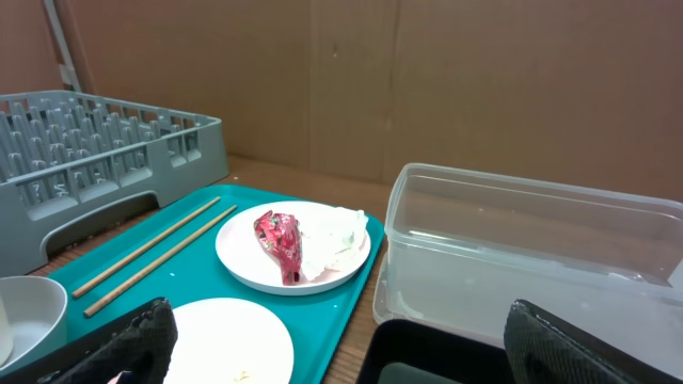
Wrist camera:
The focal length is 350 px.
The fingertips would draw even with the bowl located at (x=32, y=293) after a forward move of 161mm.
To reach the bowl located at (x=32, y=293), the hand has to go left.
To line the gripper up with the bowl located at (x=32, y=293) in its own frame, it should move 268mm to the left and 135mm down.
